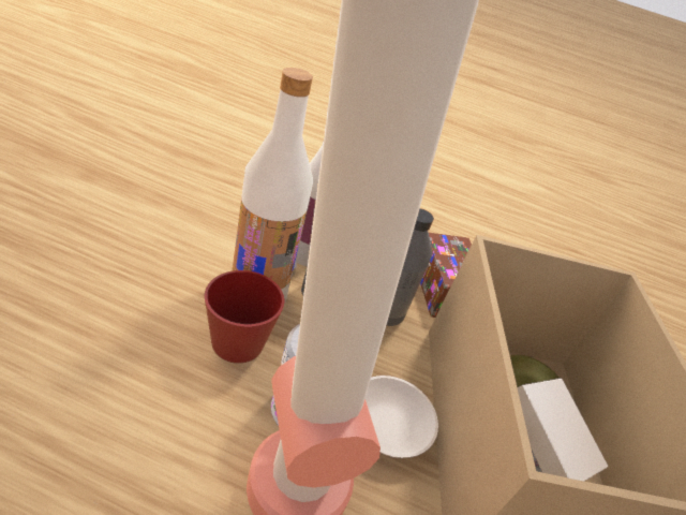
Estimate the distance between the camera and the cup at (241, 306). Use mm. No need to be exact. Just the number.
626
Camera-to-bowl at (401, 416) range? Use mm. No need to be exact. Just the number.
588
How far off is the bowl at (401, 416) from the box at (558, 431)? Use mm. No need to be exact. Just the number.
167
Can you tell how far the box at (558, 431) is from the camera? Use mm. No need to be exact. Just the number.
505
Which would the camera see as farther away: the bottle at (277, 189) or the point at (475, 84)?
point at (475, 84)
Please tell me whether the point at (583, 439) or the point at (317, 489) is farther from the camera.
point at (583, 439)
